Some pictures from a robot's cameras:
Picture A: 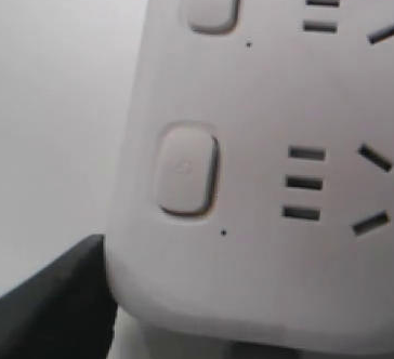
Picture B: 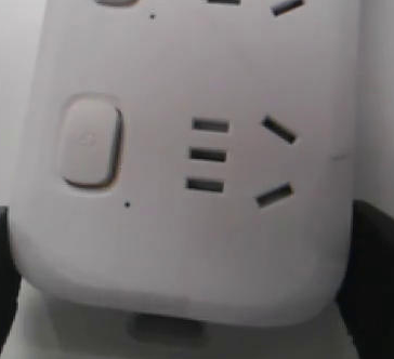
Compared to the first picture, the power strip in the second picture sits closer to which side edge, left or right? left
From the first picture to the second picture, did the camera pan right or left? right
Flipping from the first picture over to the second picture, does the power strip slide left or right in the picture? left
